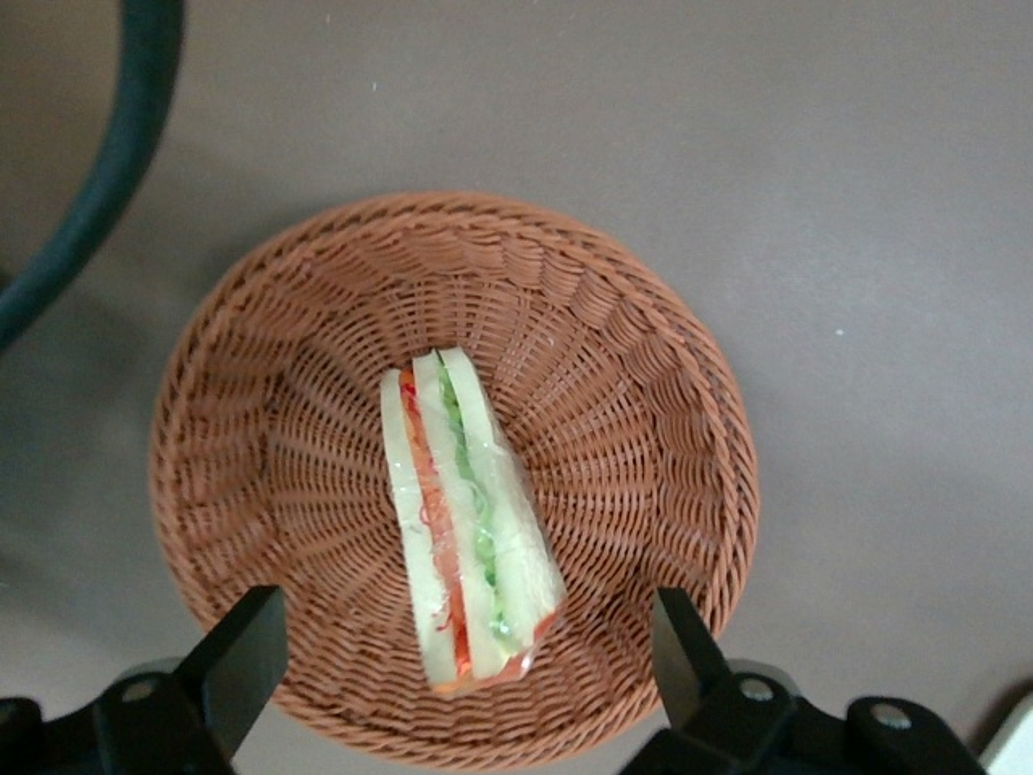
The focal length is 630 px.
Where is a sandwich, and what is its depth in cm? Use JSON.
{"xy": [460, 507], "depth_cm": 27.0}
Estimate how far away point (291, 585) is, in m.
0.35
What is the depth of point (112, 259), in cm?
33.9
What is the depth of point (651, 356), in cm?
29.5
